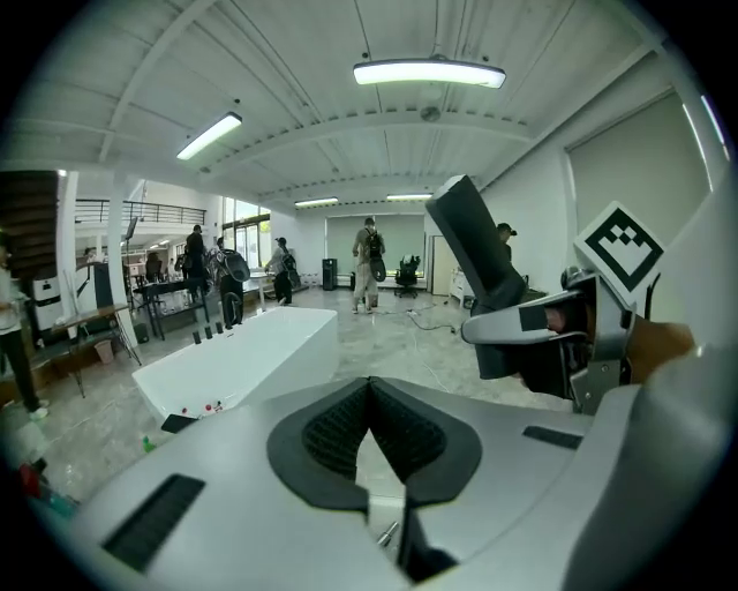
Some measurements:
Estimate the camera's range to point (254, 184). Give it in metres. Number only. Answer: 3.0
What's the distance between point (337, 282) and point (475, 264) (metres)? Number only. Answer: 5.5
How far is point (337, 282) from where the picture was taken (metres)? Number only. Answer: 5.6
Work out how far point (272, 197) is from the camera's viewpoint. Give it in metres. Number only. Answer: 3.7
